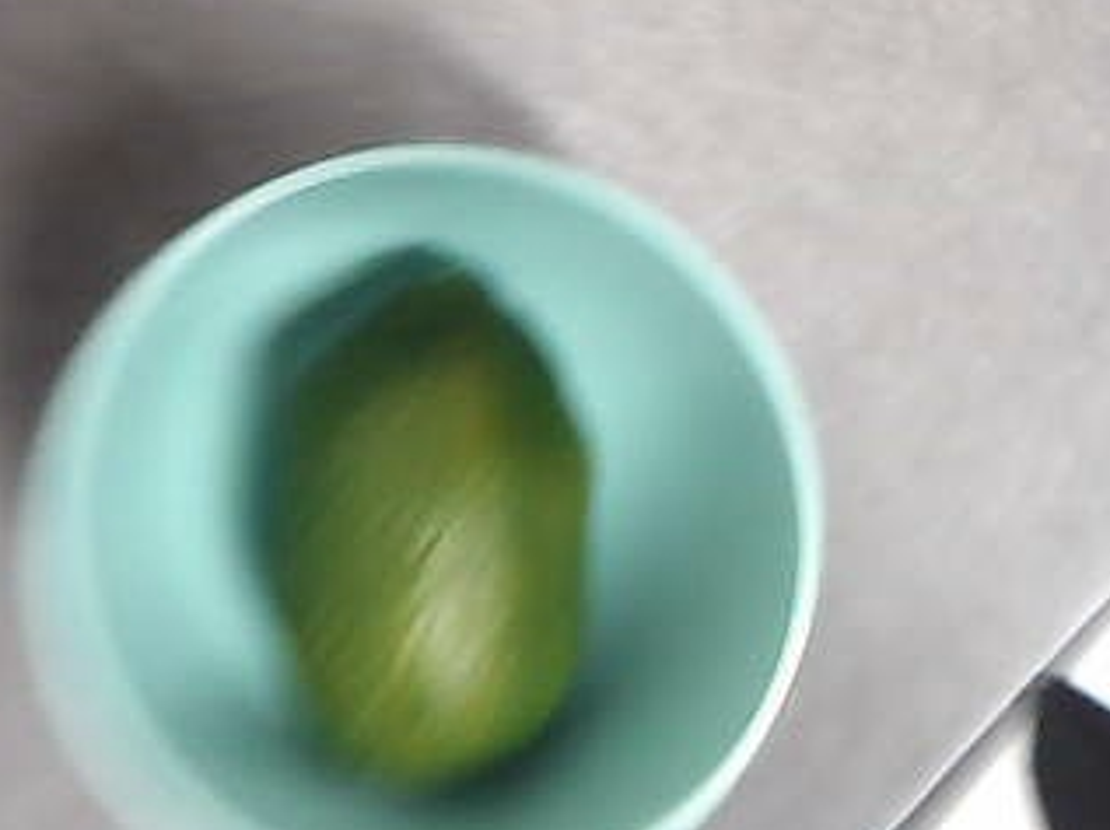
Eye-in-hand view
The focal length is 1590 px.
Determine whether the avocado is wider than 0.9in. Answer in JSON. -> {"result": true}
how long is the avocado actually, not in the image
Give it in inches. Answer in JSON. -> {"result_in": 3.5}
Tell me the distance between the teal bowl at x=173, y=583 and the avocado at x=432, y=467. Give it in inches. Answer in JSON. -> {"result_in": 2.0}
